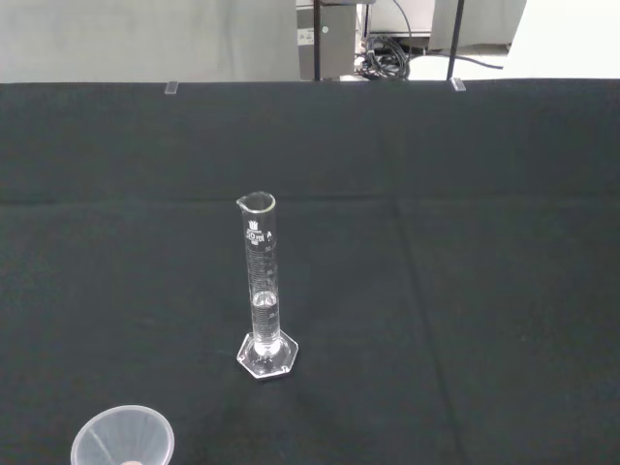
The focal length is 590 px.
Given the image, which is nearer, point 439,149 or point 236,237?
point 236,237

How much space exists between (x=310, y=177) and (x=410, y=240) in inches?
7.06

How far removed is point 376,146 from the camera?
34.91 inches

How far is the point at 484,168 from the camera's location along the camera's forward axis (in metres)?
0.850

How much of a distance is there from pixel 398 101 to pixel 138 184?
45.0cm

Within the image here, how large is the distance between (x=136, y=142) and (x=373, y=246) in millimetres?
405

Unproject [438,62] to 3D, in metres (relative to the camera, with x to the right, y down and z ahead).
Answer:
(0.509, -0.694, 2.409)

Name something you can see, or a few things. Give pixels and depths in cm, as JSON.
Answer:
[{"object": "cylinder", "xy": [260, 290], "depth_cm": 52.2}]

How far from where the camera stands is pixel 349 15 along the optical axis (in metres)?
2.098

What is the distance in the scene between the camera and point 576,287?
67.3 centimetres

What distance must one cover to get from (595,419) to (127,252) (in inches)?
20.74

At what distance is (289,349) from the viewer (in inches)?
23.43

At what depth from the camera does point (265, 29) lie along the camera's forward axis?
1936 millimetres

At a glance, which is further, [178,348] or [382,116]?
[382,116]

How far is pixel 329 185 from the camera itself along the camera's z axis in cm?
81.3

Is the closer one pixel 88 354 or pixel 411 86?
pixel 88 354

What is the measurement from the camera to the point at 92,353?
597 mm

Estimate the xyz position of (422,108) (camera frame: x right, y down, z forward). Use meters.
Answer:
(0.182, -0.207, 0.977)
